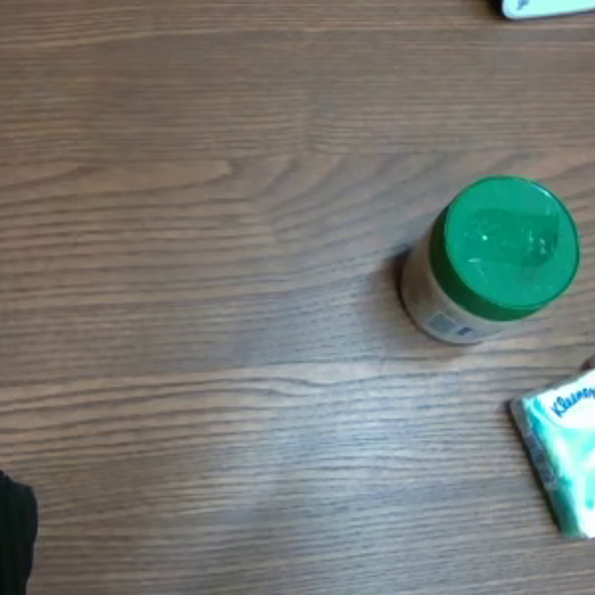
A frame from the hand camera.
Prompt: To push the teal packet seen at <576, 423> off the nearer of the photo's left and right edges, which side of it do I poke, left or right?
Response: left

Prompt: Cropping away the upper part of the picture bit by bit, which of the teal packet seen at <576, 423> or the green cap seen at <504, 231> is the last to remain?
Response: the teal packet

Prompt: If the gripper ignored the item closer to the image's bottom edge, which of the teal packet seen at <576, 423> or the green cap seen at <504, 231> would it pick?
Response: the green cap

